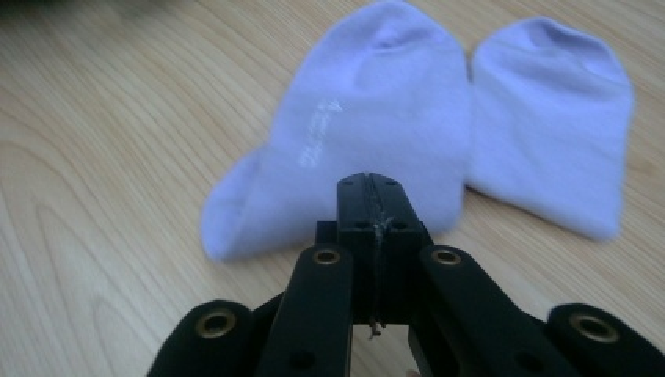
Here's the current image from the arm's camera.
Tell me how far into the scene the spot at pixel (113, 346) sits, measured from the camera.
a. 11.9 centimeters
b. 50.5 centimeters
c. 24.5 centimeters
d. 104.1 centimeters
a. 11.9 centimeters
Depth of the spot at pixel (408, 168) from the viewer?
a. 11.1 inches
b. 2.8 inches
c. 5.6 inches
c. 5.6 inches
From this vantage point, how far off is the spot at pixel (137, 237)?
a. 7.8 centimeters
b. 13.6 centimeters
b. 13.6 centimeters
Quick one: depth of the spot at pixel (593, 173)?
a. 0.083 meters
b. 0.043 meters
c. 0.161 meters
c. 0.161 meters
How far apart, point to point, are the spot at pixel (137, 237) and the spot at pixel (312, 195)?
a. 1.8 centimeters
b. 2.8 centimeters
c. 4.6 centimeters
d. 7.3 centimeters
d. 7.3 centimeters
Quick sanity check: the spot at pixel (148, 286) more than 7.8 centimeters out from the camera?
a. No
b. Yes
b. Yes
